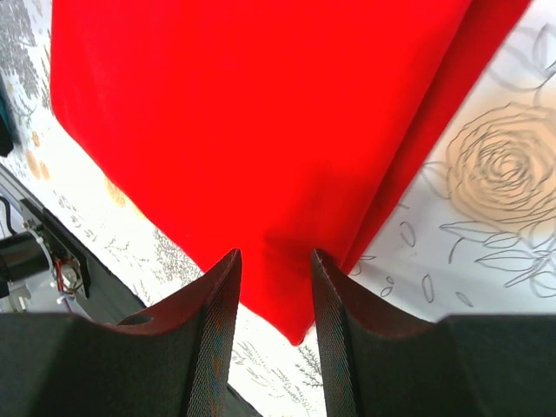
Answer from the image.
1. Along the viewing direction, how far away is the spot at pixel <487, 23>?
100 mm, roughly.
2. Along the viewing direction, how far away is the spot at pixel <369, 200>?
140 mm, roughly.
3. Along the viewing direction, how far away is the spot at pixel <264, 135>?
158 mm, roughly.
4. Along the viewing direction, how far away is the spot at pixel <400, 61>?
114 mm, roughly.
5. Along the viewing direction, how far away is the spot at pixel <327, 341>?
97 mm, roughly.
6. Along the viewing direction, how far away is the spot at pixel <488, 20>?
100 mm, roughly.
